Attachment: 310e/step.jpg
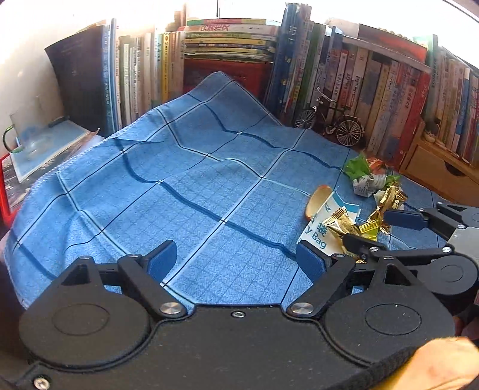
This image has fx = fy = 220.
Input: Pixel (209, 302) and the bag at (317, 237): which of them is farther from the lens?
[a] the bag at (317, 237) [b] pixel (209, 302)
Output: [a]
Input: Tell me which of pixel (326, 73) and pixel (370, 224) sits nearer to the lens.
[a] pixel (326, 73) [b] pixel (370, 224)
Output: [b]
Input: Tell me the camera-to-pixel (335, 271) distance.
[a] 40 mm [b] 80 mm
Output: [b]
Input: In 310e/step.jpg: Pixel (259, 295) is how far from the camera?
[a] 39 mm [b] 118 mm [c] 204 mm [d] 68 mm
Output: [c]
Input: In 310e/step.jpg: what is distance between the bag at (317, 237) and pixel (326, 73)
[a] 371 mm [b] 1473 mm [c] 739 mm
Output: [a]
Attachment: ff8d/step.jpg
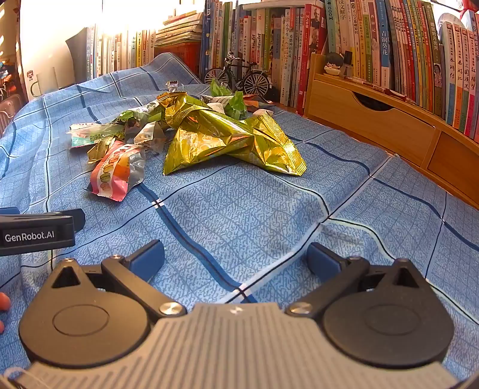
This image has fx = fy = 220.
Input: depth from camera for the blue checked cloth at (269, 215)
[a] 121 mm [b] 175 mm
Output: [b]
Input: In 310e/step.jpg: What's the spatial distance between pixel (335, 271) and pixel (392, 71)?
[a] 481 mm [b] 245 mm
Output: [a]
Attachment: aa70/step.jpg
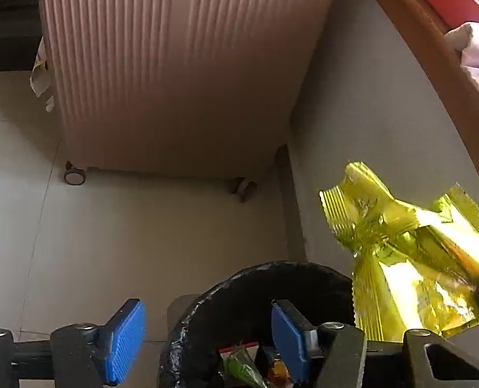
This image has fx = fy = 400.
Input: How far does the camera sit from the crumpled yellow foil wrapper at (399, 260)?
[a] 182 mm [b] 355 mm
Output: [a]
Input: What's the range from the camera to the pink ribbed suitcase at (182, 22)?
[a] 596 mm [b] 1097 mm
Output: [a]
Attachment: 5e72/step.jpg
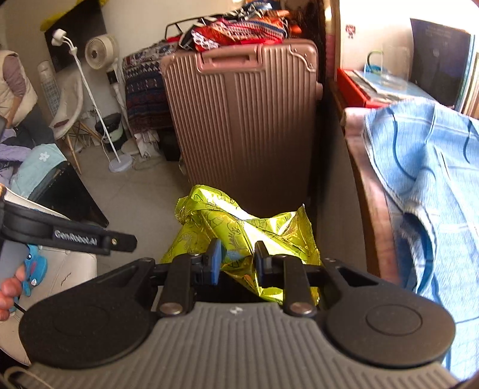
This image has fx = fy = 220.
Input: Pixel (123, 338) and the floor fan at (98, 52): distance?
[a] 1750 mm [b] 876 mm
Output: [a]
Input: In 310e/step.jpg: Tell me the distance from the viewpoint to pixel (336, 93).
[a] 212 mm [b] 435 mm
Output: [b]
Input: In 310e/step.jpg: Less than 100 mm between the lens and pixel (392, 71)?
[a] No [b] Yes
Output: [a]
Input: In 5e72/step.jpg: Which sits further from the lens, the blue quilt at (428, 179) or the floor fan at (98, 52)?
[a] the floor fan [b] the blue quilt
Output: [a]
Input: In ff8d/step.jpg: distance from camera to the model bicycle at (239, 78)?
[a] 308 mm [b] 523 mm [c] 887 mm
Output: [b]
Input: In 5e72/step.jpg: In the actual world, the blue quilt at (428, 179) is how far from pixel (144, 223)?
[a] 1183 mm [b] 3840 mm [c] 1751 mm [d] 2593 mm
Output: [a]
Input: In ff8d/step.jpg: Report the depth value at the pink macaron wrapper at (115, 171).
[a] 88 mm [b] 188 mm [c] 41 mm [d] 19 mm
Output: [b]
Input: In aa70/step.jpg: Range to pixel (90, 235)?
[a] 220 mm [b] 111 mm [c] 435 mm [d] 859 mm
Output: [d]
